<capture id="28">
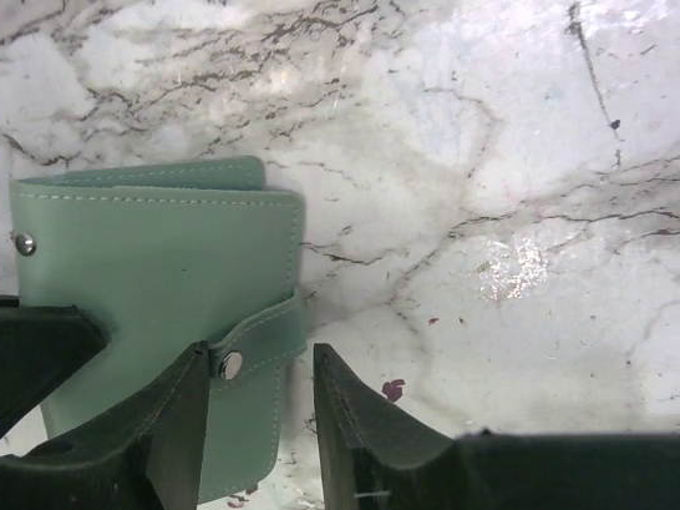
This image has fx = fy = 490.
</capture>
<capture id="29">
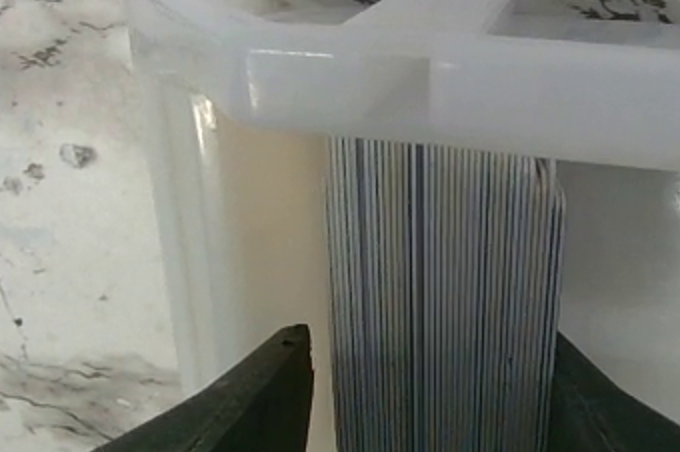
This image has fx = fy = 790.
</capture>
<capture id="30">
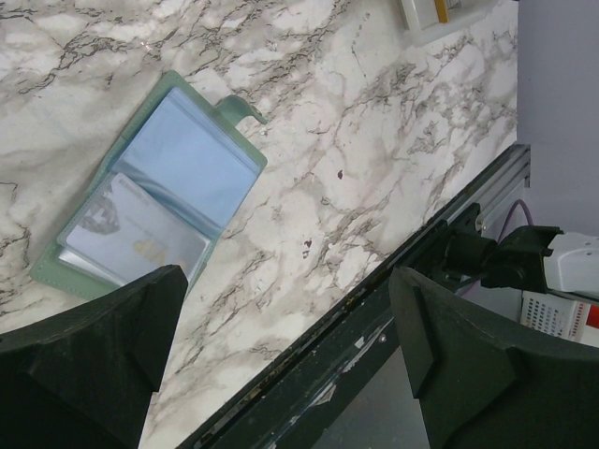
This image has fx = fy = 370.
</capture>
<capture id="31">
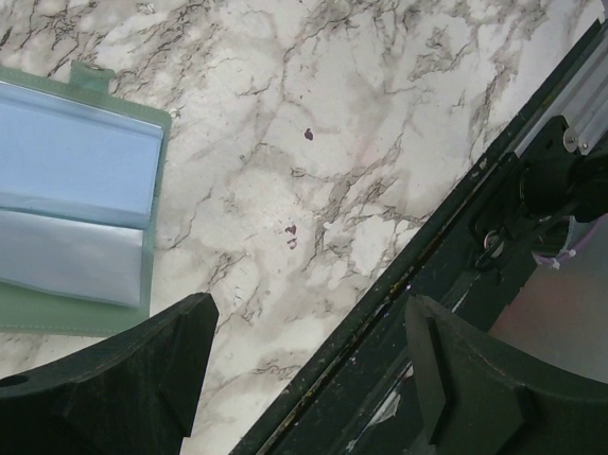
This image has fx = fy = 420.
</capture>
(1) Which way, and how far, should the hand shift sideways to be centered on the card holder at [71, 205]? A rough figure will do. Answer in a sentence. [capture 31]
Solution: Centering the tool tip on the card holder at [71, 205] calls for a sideways translation of 15 centimetres left.
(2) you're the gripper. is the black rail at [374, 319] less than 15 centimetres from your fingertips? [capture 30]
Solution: No
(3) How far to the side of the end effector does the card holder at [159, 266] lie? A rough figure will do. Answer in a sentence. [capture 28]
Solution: Compared with the fingertips, the card holder at [159, 266] sits off to the side by 3 centimetres left.
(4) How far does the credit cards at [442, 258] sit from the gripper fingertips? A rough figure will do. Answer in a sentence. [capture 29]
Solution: The gap between the jaw tips and the credit cards at [442, 258] is about 4 centimetres.
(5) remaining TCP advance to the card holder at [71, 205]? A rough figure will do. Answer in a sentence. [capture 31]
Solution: Measured along the approach axis, the fingertips are short of the card holder at [71, 205] by 11 centimetres.
